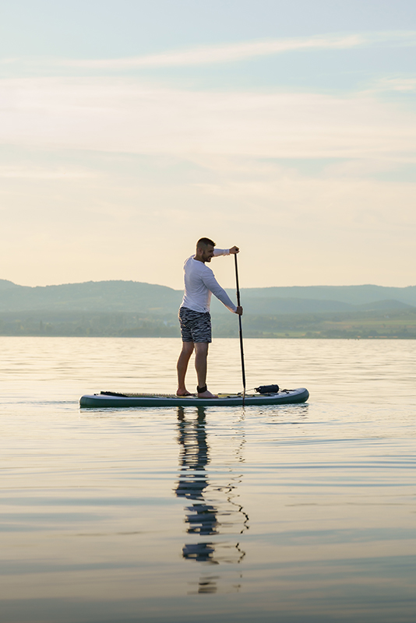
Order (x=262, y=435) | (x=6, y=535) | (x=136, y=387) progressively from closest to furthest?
(x=6, y=535) < (x=262, y=435) < (x=136, y=387)

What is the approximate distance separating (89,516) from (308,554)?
188cm

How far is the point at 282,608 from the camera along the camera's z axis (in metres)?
4.23

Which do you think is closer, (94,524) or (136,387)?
(94,524)

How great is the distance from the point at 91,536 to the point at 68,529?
0.28m

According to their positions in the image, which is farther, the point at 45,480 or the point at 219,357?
the point at 219,357

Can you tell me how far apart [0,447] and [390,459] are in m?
4.76

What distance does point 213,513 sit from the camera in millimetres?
6301

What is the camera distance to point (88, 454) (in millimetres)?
9609

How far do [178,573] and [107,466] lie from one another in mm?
4069

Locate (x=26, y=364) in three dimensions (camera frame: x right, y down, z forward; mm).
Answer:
(-8435, 2474, 37781)

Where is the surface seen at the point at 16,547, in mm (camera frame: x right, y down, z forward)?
(-1258, 1555, 5359)

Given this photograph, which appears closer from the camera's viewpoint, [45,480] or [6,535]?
[6,535]

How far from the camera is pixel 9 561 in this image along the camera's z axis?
16.5 feet

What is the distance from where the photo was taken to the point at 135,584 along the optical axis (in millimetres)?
4582

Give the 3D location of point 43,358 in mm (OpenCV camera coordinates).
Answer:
(-9580, 2740, 47375)

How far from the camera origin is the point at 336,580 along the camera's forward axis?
469 centimetres

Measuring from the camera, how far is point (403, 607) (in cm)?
427

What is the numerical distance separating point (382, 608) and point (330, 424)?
342 inches

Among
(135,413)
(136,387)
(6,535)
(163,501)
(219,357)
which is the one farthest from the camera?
(219,357)

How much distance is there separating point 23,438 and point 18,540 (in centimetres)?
564

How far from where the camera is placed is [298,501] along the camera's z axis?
6902 mm

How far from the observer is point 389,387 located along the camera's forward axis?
2294 cm
